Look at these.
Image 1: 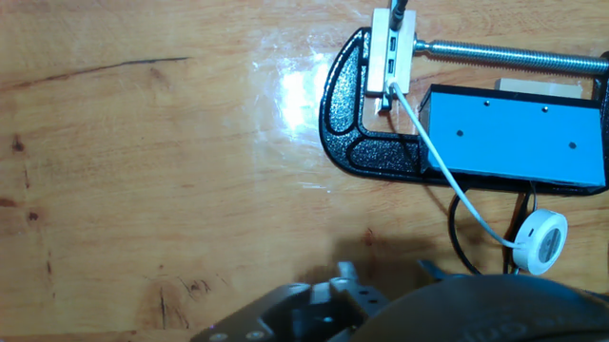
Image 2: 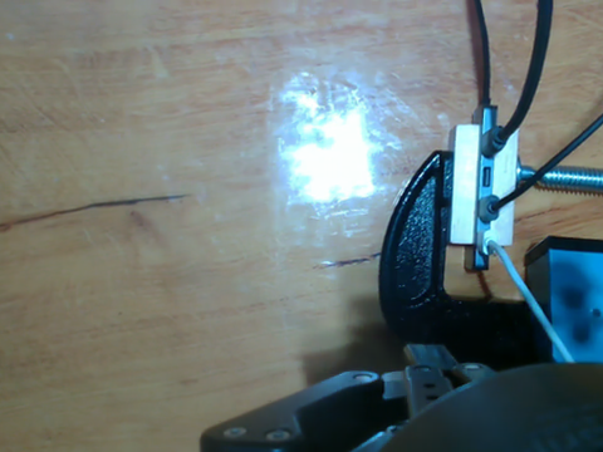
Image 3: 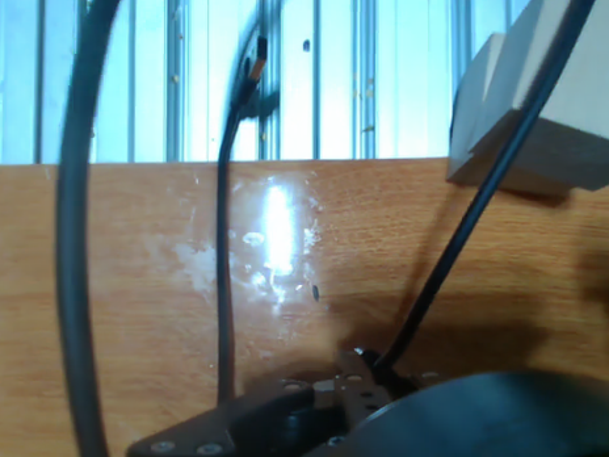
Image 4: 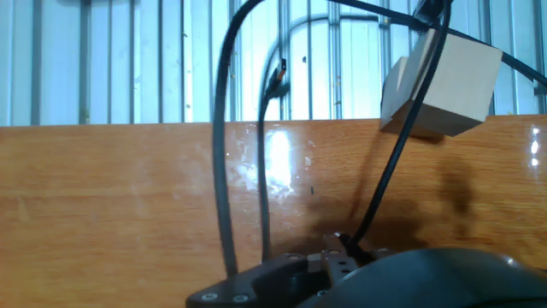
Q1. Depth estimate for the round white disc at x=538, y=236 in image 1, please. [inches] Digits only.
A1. 15

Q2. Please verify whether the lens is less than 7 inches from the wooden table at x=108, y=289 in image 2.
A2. no

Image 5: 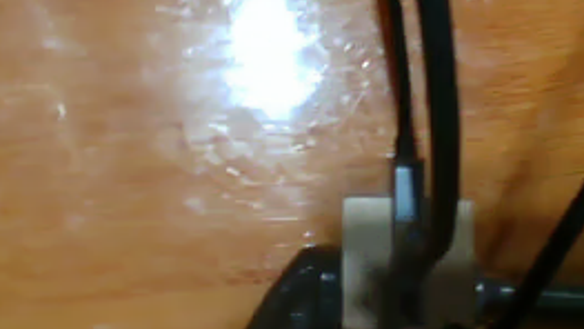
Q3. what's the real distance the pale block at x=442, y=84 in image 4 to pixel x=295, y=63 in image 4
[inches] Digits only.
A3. 6

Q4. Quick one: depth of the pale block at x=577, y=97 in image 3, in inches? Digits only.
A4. 7

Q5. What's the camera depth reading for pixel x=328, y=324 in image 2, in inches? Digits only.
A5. 15

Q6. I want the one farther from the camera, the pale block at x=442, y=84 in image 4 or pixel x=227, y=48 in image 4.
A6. pixel x=227, y=48 in image 4

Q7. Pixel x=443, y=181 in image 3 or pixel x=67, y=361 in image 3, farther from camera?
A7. pixel x=443, y=181 in image 3

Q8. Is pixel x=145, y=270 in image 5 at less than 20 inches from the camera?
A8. yes

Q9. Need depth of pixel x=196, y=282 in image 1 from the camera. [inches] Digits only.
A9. 17

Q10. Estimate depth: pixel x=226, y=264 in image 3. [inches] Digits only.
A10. 11

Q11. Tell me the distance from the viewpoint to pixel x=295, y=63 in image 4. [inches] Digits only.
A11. 14

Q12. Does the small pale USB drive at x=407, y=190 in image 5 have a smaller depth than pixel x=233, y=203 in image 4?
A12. yes

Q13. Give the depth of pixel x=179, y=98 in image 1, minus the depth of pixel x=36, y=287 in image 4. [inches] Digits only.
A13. 3

